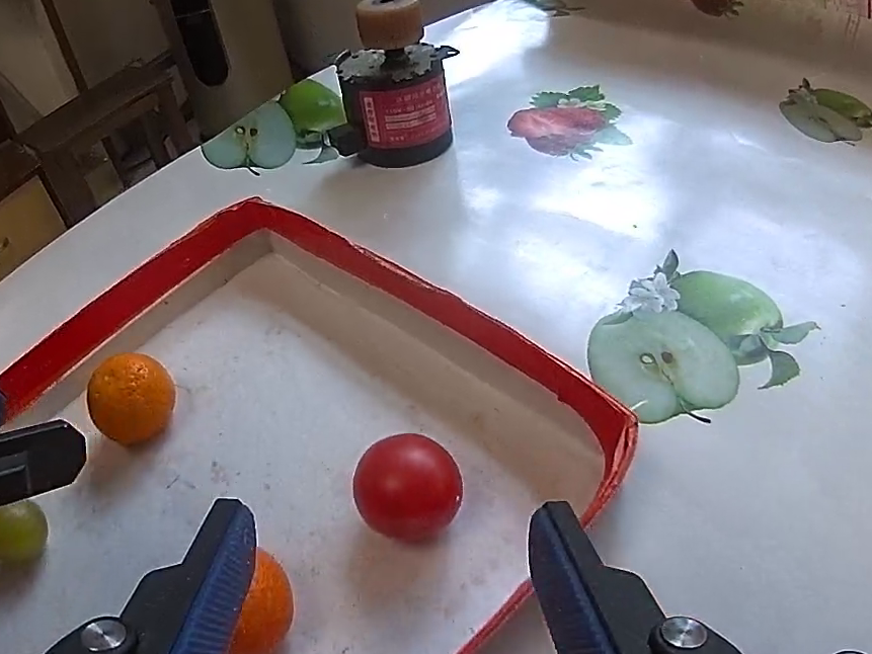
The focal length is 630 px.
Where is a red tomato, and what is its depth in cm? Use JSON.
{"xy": [408, 480], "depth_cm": 17.3}
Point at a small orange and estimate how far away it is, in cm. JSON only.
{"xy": [132, 389], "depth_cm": 21.6}
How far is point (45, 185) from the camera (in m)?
1.51
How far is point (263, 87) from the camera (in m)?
1.90
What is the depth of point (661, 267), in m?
0.25
